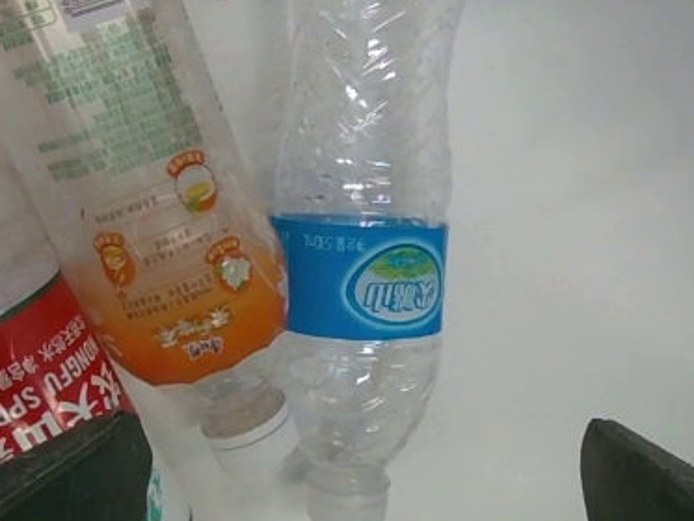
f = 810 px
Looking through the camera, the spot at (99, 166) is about 8.9in away.
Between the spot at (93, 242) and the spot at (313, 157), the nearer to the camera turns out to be the spot at (93, 242).
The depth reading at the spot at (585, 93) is 15.4in.
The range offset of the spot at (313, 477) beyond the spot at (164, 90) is 3.0in.
